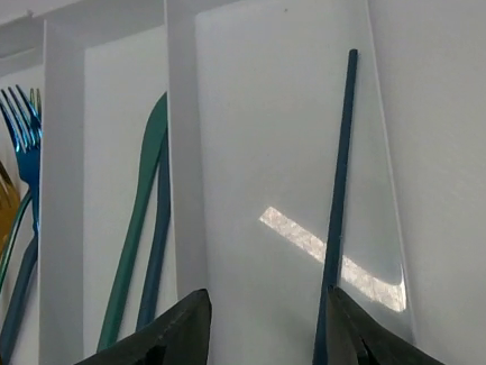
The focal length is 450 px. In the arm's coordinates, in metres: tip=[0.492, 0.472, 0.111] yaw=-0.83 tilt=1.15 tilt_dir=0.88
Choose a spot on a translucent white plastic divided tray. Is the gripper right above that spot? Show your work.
Translucent white plastic divided tray: at (247, 45)
Spot straight below the gripper: (314, 314)
Error right in the picture: about -0.031 m
Error up in the picture: about 0.149 m
Picture right, in the arm's axes = (cos(yaw), sin(yaw)) = (cos(-0.83), sin(-0.83)) = (0.675, -0.738)
Picture up, in the arm's axes = (-sin(yaw), cos(yaw)) = (0.738, 0.675)
Move = error right * picture right + error up * picture up = -0.031 * (0.675, -0.738) + 0.149 * (0.738, 0.675) = (0.089, 0.123) m
Target = tip + move = (0.492, 0.472) + (0.089, 0.123) = (0.581, 0.595) m
Length of the move = sqrt(0.089^2 + 0.123^2) = 0.152 m
Lined up (within 0.02 m)? 0.152 >= 0.02, so no
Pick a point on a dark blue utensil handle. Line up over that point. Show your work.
Dark blue utensil handle: at (331, 265)
Spot straight below the gripper: (314, 314)
Error right in the picture: about 0.010 m
Error up in the picture: about 0.022 m
Picture right, in the arm's axes = (cos(yaw), sin(yaw)) = (cos(-0.83), sin(-0.83)) = (0.675, -0.738)
Picture up, in the arm's axes = (-sin(yaw), cos(yaw)) = (0.738, 0.675)
Move = error right * picture right + error up * picture up = 0.010 * (0.675, -0.738) + 0.022 * (0.738, 0.675) = (0.023, 0.007) m
Target = tip + move = (0.492, 0.472) + (0.023, 0.007) = (0.515, 0.479) m
Length of the move = sqrt(0.023^2 + 0.007^2) = 0.024 m
Lined up before the move (within 0.02 m)? 0.024 >= 0.02, so no
